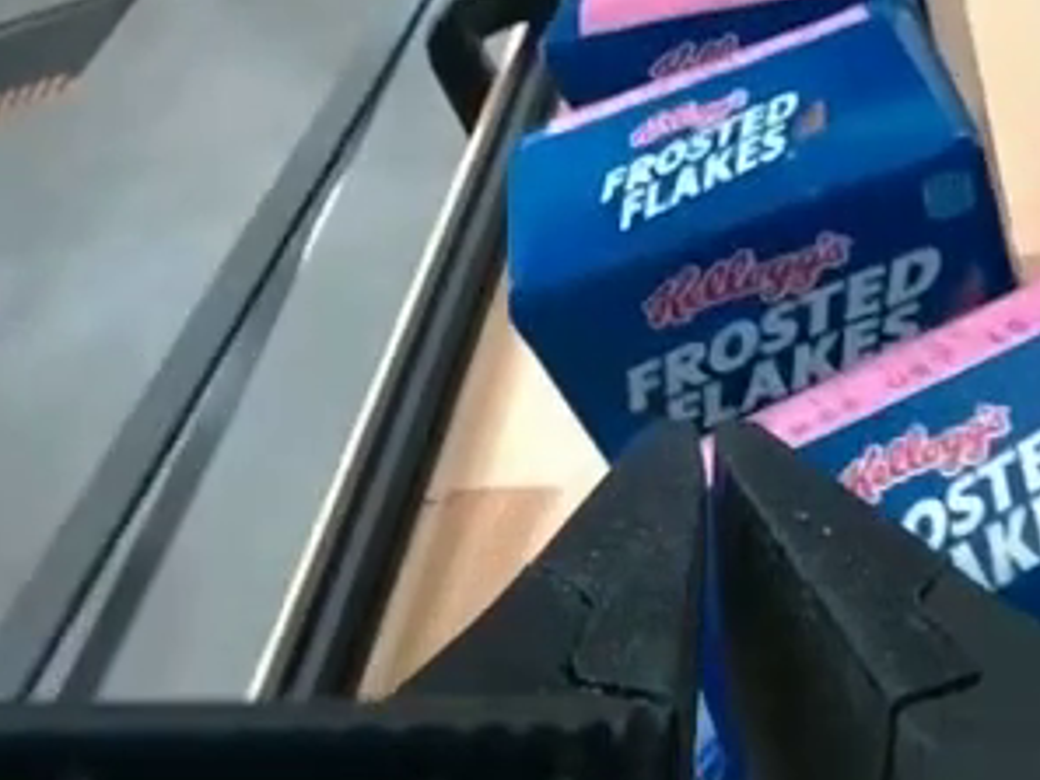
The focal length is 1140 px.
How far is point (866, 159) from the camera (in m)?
0.158
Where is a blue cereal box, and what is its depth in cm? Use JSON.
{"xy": [751, 208], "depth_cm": 16.1}
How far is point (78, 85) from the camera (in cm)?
310.1
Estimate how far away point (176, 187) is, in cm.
249.0
